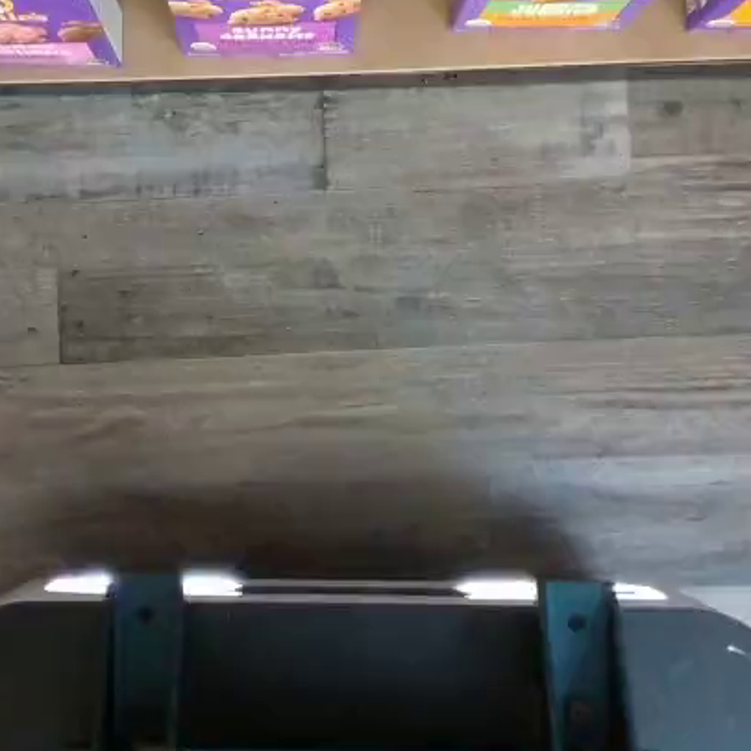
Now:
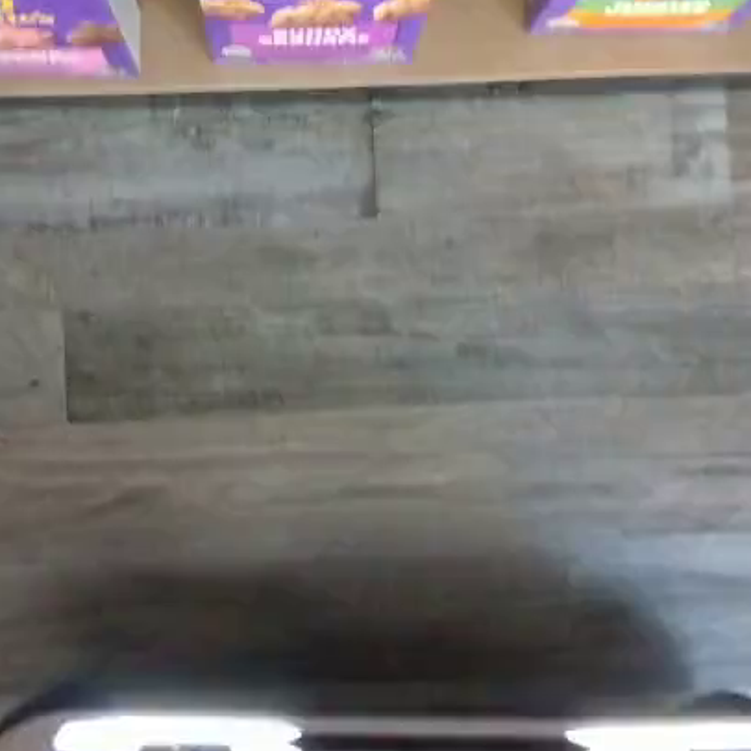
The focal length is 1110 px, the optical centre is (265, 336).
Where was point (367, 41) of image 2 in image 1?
[311, 37]
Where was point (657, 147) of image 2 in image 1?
[567, 128]
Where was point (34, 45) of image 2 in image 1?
[31, 40]
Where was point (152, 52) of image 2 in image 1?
[132, 47]
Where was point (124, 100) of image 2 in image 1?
[110, 88]
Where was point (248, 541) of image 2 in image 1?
[215, 465]
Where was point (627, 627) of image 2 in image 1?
[538, 538]
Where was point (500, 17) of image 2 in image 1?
[431, 17]
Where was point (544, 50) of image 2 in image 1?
[465, 45]
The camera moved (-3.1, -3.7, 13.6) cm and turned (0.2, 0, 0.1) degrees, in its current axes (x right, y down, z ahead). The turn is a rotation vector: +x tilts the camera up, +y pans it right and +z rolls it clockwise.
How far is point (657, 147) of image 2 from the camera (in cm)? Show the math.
Same point in image 1: (567, 128)
Lens distortion: small
Without the rotation = (567, 128) rotated by (-0.2, 0, -0.1) degrees = (566, 131)
Shift in x = 566 - 657 = -91 px
Pixels from centre = 566 - 265 = 301 px
Depth = (focal length * move right - pixels from centre * move ahead) / shift = (1110 * (-3.1) - 301 * 13.6) / (-91) = (-3441 - 4093.6) / (-91) = -7534.6 / (-91) = 82.8 cm
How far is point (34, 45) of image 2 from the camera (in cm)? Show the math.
Same point in image 1: (31, 40)
Lens distortion: small
Without the rotation = (31, 40) rotated by (-0.2, 0, -0.1) degrees = (31, 45)
Shift in x = 31 - 34 = -3 px, too small to triangulate
Depth ~ 68.9 cm
